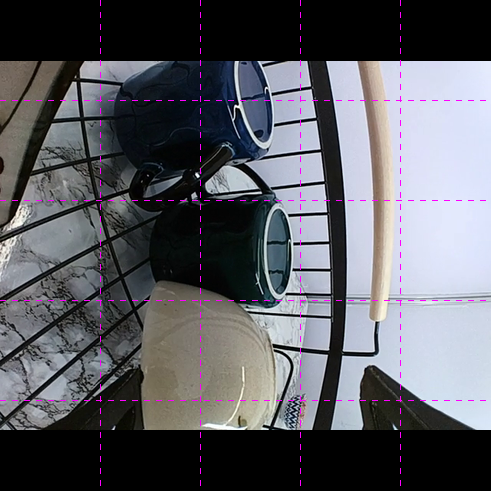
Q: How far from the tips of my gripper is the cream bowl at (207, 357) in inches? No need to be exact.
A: 1in
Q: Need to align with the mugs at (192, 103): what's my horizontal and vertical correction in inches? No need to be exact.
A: left: 1in / up: 4in
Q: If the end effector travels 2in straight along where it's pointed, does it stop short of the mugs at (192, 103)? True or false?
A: true
